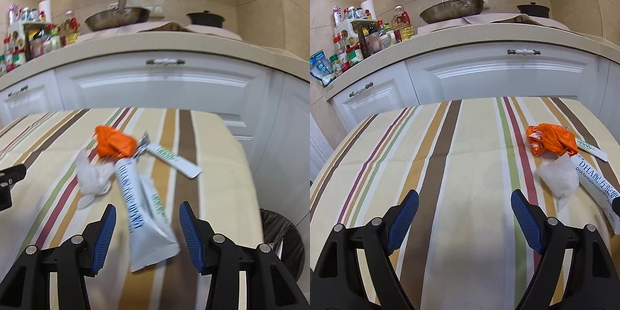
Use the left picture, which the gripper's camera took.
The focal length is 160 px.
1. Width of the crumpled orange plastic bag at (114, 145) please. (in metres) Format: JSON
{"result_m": 0.040}
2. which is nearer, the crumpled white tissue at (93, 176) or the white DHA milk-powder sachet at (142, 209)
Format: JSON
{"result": "white DHA milk-powder sachet"}
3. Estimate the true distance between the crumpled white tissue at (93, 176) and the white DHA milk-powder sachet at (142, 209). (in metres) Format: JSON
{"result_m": 0.067}
